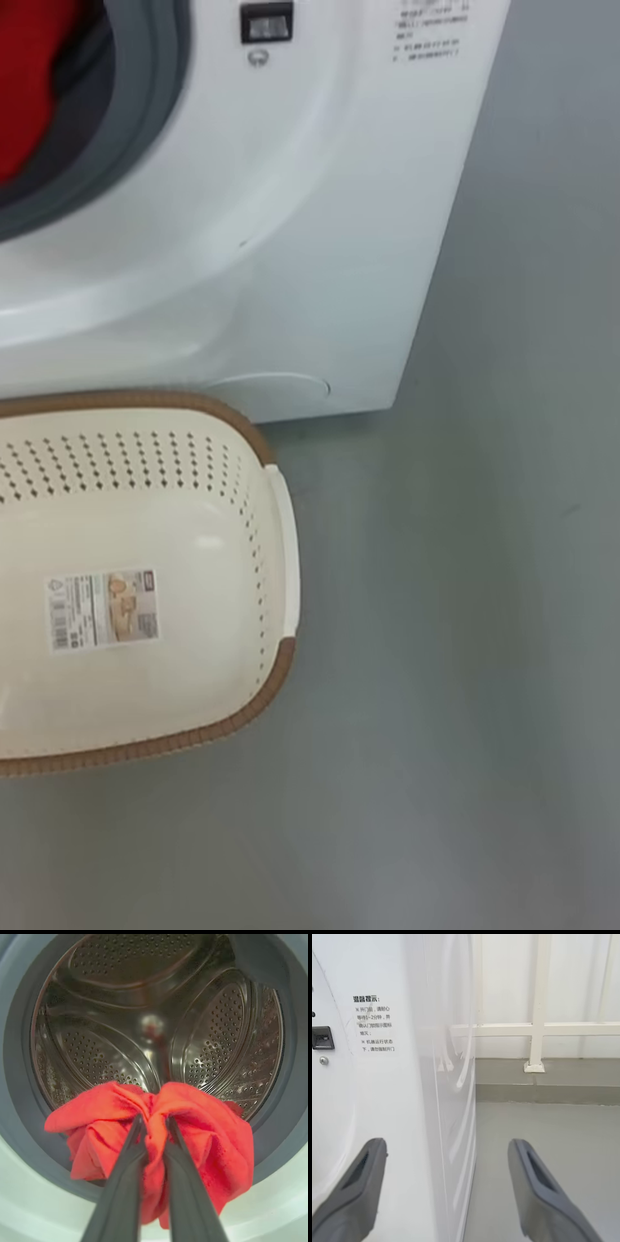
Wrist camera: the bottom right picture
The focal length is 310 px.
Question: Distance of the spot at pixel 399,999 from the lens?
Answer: About 24.3 cm.

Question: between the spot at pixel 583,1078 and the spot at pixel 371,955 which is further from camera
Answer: The spot at pixel 583,1078.

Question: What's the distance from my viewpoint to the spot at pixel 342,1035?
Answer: About 28.0 cm.

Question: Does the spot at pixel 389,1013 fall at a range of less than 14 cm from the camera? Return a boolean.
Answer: False

